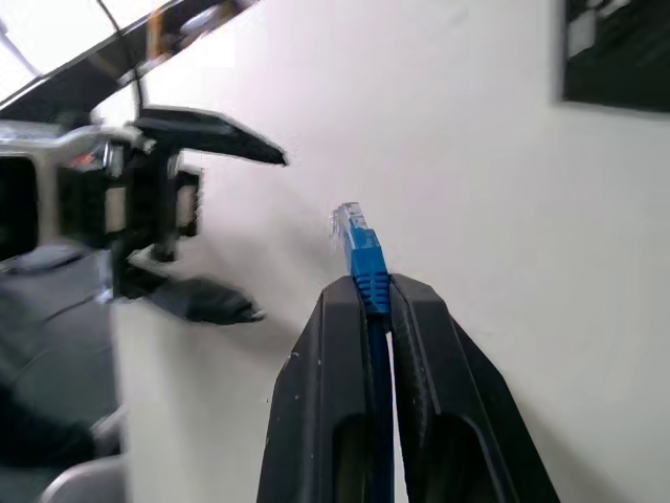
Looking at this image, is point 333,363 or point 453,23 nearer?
point 333,363

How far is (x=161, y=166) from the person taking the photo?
19.3cm

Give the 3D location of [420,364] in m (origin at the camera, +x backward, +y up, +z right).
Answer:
(-0.065, -0.018, 0.014)

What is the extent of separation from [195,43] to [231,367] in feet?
2.015

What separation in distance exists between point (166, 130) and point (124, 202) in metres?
0.039

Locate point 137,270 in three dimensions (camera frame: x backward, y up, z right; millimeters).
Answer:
(-212, -10, -100)

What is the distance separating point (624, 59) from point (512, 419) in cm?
22.8

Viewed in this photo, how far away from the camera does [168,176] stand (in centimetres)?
19.5

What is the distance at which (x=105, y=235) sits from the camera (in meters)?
0.186

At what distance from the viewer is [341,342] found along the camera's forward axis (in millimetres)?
69

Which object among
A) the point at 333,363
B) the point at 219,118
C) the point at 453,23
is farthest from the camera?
the point at 453,23

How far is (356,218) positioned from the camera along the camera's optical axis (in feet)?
0.370

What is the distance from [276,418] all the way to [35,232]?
169mm

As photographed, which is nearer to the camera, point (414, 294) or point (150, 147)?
point (414, 294)

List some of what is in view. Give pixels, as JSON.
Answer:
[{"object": "thin bright-blue ethernet cable", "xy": [364, 262]}]

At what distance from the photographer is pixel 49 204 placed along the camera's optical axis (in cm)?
18.2

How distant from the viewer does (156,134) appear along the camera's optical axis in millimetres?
190

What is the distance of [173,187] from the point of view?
20.0 centimetres
